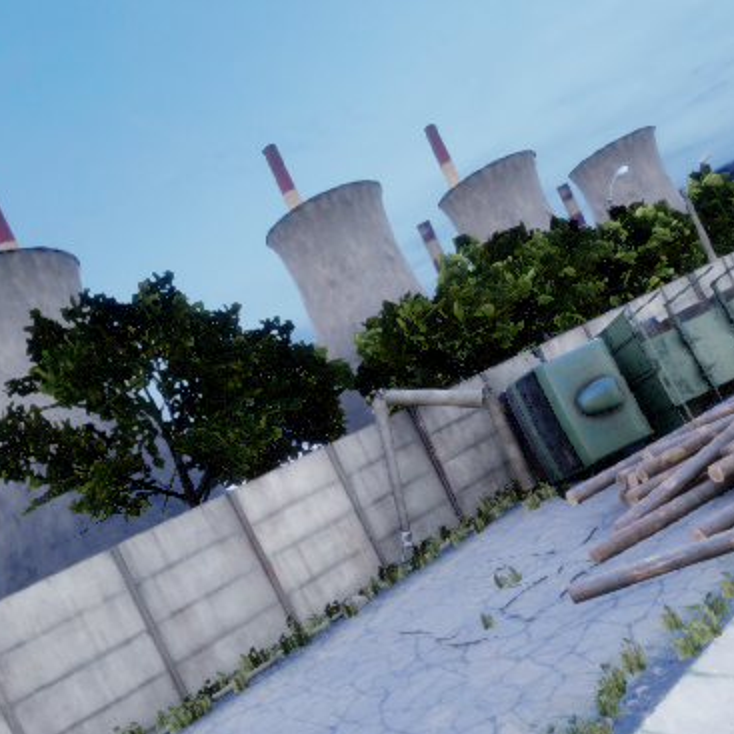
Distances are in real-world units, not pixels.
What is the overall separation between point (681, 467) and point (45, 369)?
1517 centimetres

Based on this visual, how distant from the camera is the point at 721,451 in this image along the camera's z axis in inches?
457

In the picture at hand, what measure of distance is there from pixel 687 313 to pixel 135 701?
57.2ft

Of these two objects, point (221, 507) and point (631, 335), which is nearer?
point (221, 507)

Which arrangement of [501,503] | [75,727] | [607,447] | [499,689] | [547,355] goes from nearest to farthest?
1. [499,689]
2. [75,727]
3. [607,447]
4. [501,503]
5. [547,355]

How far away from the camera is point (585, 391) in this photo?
1566 centimetres

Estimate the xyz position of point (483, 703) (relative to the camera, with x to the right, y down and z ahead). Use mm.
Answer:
(1481, 4321, 7686)

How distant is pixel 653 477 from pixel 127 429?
14872 mm

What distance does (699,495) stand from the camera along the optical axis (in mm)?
11027

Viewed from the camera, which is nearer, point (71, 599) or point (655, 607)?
point (655, 607)

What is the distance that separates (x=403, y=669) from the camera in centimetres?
982

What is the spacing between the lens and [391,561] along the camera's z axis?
641 inches

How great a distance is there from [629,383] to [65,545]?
75.5 meters

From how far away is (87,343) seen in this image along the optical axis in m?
17.0

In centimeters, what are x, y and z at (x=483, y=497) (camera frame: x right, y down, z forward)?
(341, 394, 1848)

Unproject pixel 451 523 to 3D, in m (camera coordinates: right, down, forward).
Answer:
(2.37, 4.51, 17.64)

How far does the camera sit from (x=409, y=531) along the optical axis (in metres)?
16.3

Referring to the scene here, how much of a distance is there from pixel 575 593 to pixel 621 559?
1.59 meters

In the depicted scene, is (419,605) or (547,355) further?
(547,355)

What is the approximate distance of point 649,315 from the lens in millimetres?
25591

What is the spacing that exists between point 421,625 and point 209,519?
5.76 m

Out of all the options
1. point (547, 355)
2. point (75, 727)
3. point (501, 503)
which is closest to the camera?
point (75, 727)

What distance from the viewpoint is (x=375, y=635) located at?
39.5ft
